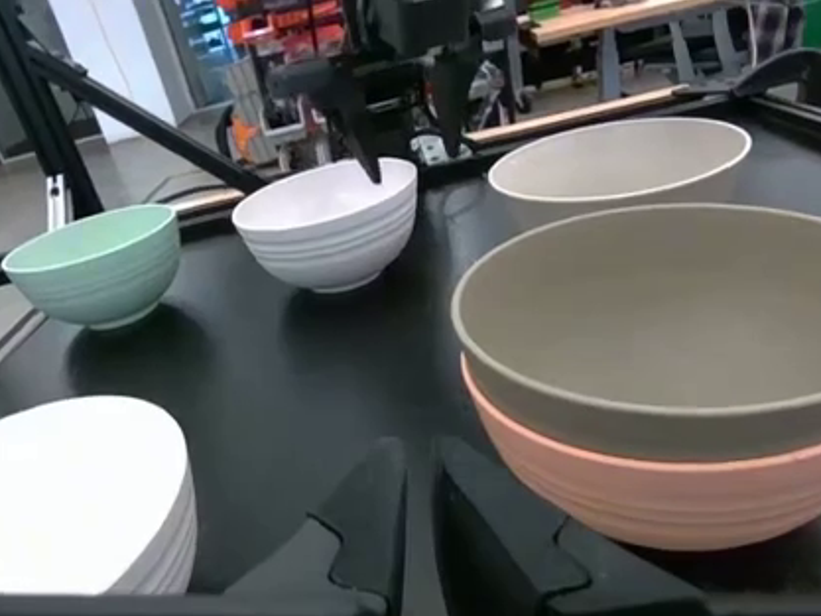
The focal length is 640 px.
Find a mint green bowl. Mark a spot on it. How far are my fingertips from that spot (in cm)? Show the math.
Where the fingertips would meet: pixel (413, 464), depth ≈ 10.9 cm
Mint green bowl: pixel (89, 272), depth ≈ 49.0 cm
Ahead = object depth − fingertip depth = 49.0 − 10.9 = 38.1 cm
Right of the fingertips ≈ -21.2 cm
Down from the fingertips ≈ -8.2 cm
Total distance = √(ahead² + right² + down²) = √(38.1² + (-21.2)² + (-8.2)²) = 44.4 cm
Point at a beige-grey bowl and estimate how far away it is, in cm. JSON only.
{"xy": [636, 162], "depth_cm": 49.7}
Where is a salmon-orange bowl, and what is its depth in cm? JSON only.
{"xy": [680, 506], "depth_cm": 18.6}
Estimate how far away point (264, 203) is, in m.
0.547
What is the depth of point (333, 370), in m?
0.416
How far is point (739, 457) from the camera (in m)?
0.172
